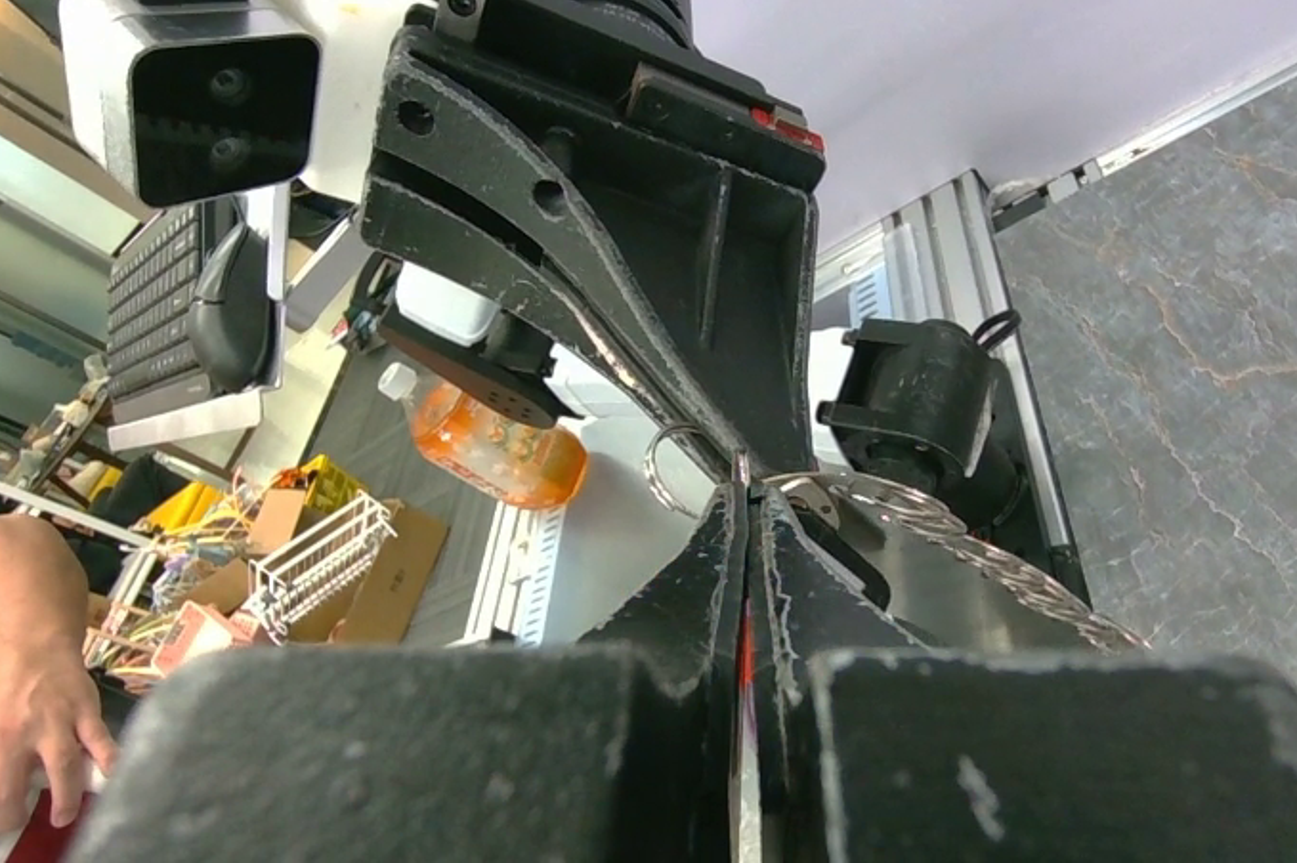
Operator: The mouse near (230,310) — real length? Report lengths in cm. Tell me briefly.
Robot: End to end, the mouse near (230,310) spans about 9.6 centimetres.
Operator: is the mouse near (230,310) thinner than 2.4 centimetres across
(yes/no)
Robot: No.
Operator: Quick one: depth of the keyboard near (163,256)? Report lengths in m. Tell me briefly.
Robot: From the viewpoint of this photo, the keyboard near (163,256) is 0.589 metres away.
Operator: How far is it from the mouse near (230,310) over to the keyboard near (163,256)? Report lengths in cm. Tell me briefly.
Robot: Going straight from the mouse near (230,310) to the keyboard near (163,256) covers 18.0 centimetres.
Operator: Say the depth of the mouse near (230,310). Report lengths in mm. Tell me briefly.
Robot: The estimated depth of the mouse near (230,310) from the camera is 471 millimetres.
